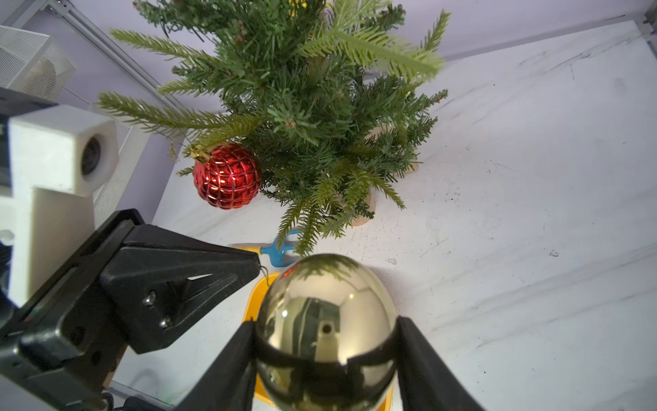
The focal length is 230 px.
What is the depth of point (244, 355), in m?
0.076
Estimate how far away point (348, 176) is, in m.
0.231
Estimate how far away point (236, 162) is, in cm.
20.4
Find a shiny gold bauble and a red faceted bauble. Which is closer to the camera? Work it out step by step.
Shiny gold bauble: at (327, 317), depth: about 7.9 cm
Red faceted bauble: at (227, 178), depth: about 19.9 cm
Depths: 7.9 < 19.9
Closer to the camera: shiny gold bauble
